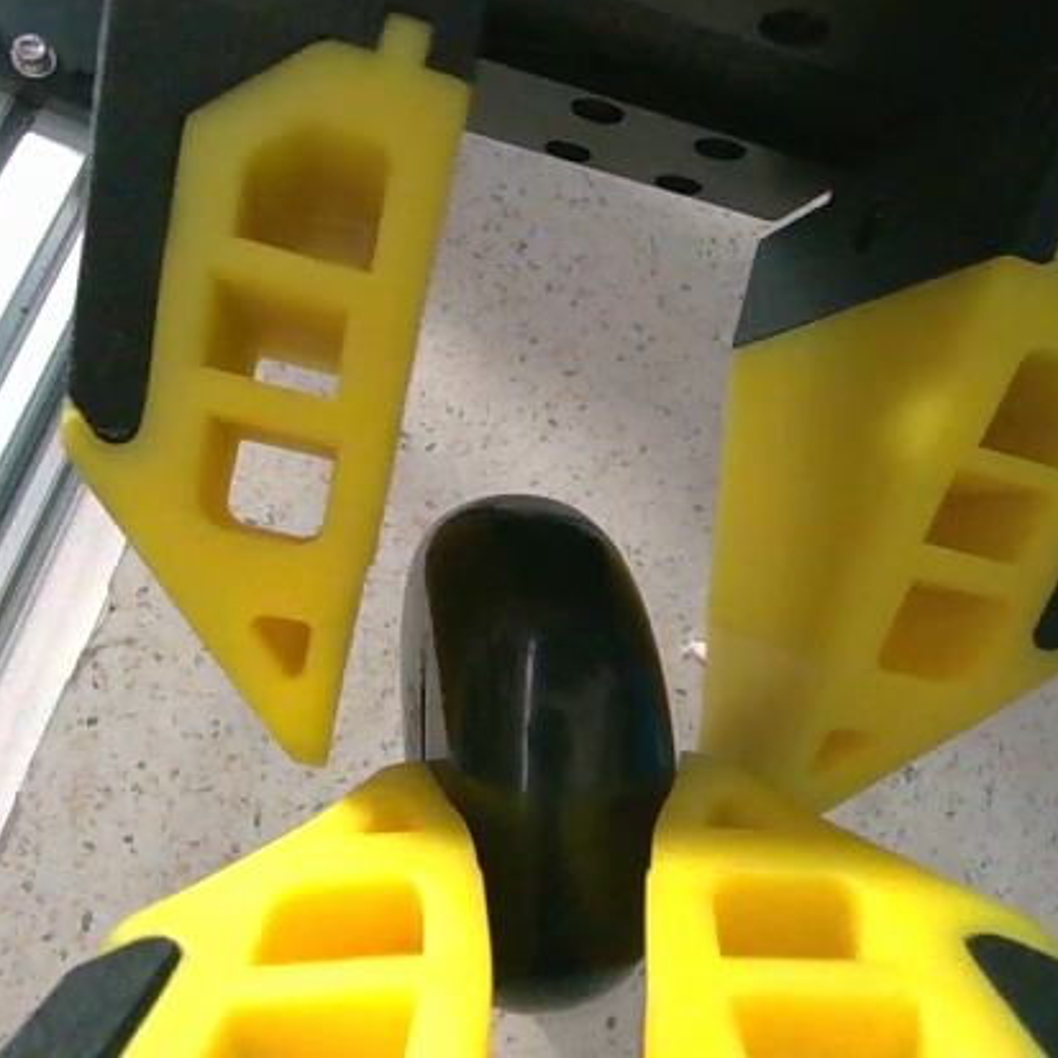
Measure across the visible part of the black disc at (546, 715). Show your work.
True span ≈ 4.5 cm
Edges: (518, 495), (582, 991)
Span in pixels = √((582 - 518)² + (991 - 495)²) = 500 px
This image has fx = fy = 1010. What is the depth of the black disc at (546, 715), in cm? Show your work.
Depth = focal length × true span / span in pixels = 1010 × 4.5 / 500 = 9.1 cm
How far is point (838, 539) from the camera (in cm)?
9.5
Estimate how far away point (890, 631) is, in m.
0.097
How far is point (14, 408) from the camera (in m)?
0.308
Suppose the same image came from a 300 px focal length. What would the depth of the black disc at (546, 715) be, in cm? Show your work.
Depth = focal length × true span / span in pixels = 300 × 4.5 / 500 = 2.7 cm
